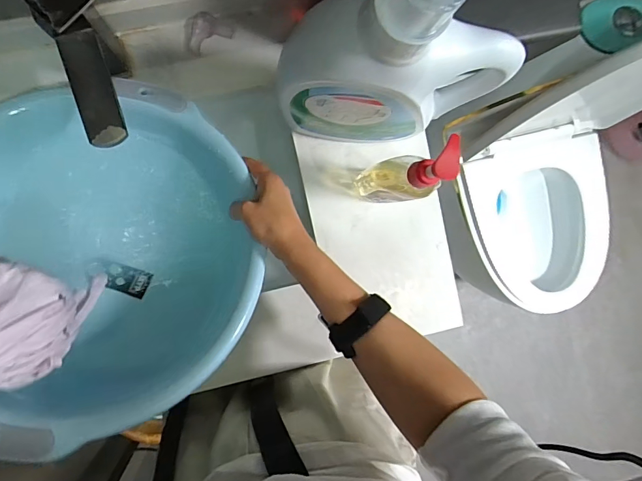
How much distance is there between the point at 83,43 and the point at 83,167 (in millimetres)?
153

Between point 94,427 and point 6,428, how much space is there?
72 millimetres

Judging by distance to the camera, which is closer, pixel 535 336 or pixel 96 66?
pixel 96 66

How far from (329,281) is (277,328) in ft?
0.635

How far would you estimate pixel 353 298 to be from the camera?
0.367 m

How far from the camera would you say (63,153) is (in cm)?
45.5

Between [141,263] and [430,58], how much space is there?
41.0 cm

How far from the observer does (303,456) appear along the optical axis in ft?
1.261

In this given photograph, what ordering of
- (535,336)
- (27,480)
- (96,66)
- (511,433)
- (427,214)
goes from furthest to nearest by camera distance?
(535,336) > (27,480) > (427,214) > (96,66) > (511,433)

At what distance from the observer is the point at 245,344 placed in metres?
0.527

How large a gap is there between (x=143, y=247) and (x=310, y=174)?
244 millimetres

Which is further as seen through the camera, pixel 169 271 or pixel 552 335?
pixel 552 335

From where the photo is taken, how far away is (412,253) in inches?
22.72

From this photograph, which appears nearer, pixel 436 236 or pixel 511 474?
pixel 511 474

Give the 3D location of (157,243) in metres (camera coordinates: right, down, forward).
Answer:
(-0.217, 0.004, 0.506)

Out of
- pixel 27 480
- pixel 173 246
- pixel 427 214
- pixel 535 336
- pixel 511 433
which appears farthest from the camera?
pixel 535 336

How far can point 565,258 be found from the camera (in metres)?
1.172

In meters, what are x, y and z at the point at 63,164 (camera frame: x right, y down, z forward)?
(-0.315, -0.093, 0.457)

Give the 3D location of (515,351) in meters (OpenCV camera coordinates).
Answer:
(0.783, 0.454, 1.693)

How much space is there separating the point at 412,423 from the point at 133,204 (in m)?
0.407

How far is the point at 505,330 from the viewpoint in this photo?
1642mm

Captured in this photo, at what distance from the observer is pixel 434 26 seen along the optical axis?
276 millimetres

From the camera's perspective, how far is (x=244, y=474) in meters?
0.358
